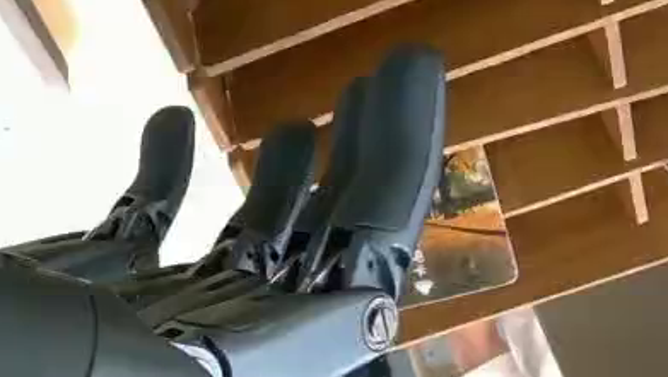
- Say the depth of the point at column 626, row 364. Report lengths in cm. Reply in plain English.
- Maybe 33.6 cm.
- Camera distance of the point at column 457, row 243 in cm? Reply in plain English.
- Roughly 20.9 cm.
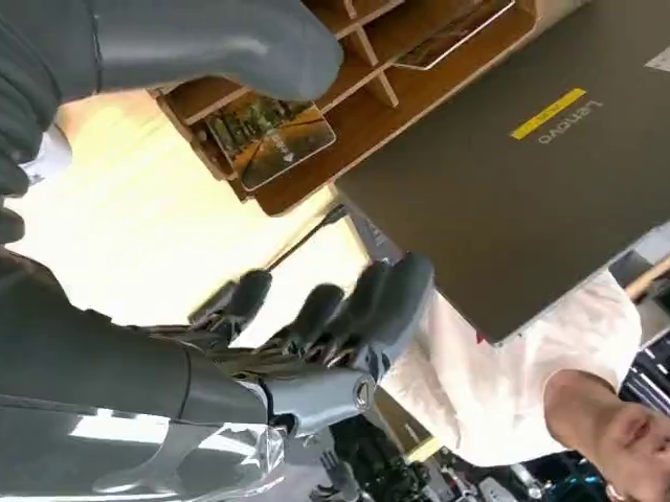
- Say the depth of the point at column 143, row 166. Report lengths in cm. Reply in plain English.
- Maybe 35.2 cm.
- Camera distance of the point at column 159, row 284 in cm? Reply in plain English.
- Roughly 45.0 cm.
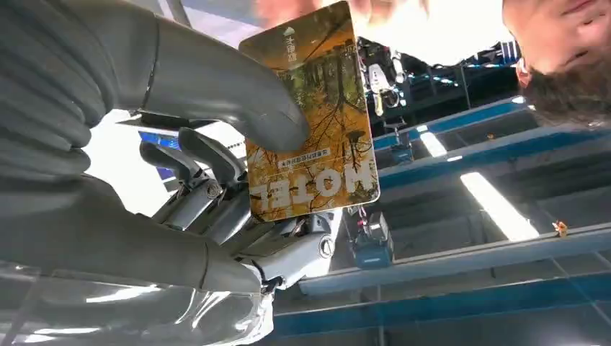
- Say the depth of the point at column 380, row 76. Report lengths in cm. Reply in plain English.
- Maybe 384.8 cm.
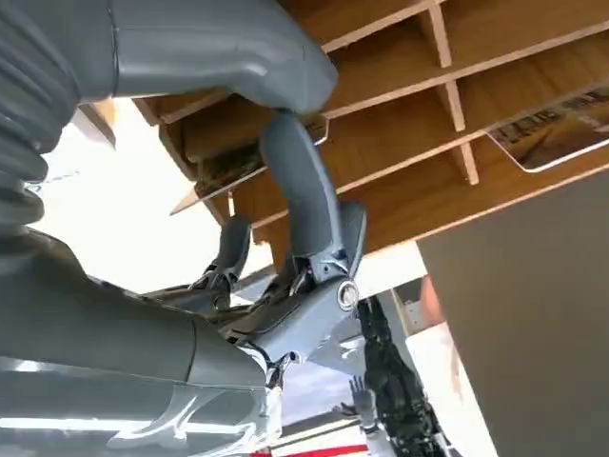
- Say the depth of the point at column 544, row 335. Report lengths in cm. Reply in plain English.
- Maybe 24.7 cm.
